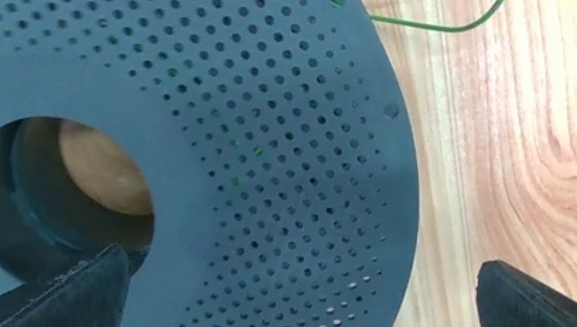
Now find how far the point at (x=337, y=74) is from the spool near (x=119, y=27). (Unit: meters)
0.055

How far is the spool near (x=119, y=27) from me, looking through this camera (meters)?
0.153

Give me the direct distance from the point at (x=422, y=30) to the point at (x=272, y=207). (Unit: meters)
0.090

